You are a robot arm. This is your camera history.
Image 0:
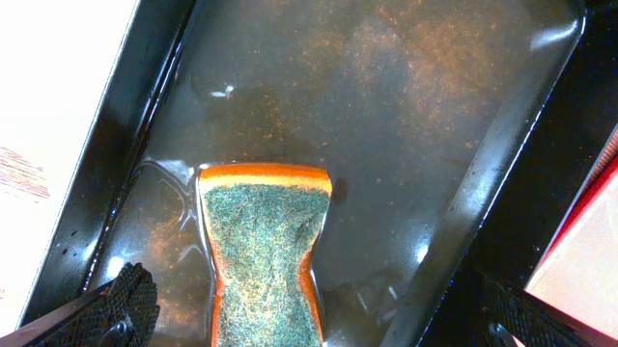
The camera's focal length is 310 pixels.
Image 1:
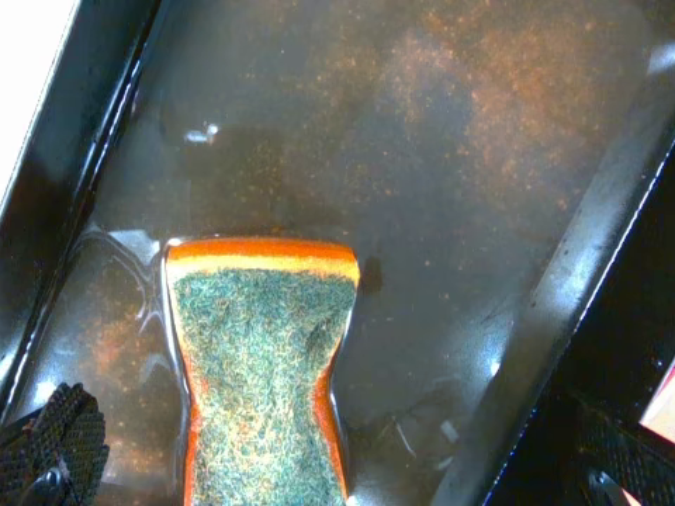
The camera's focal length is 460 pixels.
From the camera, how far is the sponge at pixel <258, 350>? 12.8cm.
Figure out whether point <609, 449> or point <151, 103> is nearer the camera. Point <609, 449>.
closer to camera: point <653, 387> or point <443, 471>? Point <653, 387>.
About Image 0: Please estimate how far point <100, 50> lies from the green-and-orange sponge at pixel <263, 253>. 10.8cm.
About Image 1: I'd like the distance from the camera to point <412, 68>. 14.4cm.
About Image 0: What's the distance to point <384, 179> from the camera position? 15.8cm.
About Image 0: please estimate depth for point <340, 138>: 15.0cm.
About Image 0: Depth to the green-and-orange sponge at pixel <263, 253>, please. 13.0cm.
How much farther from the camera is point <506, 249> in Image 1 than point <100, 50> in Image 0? 3.5cm.
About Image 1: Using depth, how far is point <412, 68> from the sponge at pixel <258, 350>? 9.9cm.
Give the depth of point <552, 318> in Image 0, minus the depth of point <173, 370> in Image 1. -8.4cm.
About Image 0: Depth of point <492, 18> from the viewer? 15.2cm.
